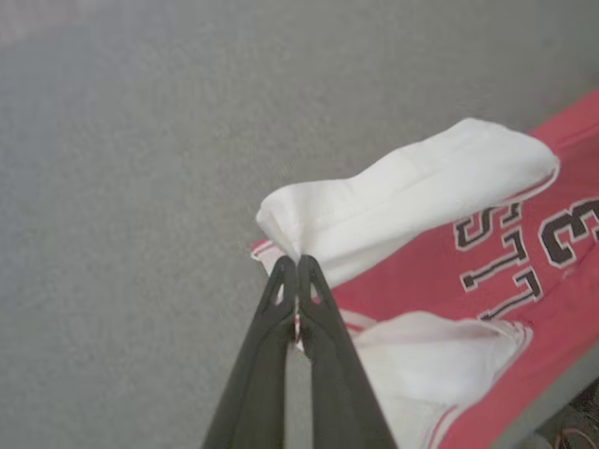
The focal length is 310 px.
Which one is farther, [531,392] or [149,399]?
[531,392]

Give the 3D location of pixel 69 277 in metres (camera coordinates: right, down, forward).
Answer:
(-0.154, 0.035, 0.197)

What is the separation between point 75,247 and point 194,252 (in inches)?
3.19

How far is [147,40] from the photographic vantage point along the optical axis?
0.817 ft

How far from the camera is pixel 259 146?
0.745 ft

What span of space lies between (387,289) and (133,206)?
0.19 metres

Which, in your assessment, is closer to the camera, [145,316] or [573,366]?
[145,316]

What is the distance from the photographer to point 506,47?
271 millimetres

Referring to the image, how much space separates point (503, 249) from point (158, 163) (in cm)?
26.5

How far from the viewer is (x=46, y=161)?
0.705 feet

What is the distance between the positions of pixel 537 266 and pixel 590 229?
0.204 feet

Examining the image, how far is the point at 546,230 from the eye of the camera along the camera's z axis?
9.30 inches

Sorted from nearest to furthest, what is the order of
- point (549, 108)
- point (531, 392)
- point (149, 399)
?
point (149, 399), point (531, 392), point (549, 108)

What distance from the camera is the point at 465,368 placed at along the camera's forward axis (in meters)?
0.20

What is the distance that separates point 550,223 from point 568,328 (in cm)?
8.2

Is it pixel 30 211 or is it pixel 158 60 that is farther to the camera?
pixel 158 60

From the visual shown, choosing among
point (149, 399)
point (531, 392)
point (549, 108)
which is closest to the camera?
point (149, 399)

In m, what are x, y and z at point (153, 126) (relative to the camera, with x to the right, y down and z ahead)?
(-0.108, -0.073, 0.226)

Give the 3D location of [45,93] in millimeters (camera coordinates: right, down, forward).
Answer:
(-197, -102, 230)

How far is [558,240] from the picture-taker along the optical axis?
236 mm

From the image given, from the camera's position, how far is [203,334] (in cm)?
19.7

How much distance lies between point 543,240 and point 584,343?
87mm

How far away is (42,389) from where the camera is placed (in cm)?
18.2
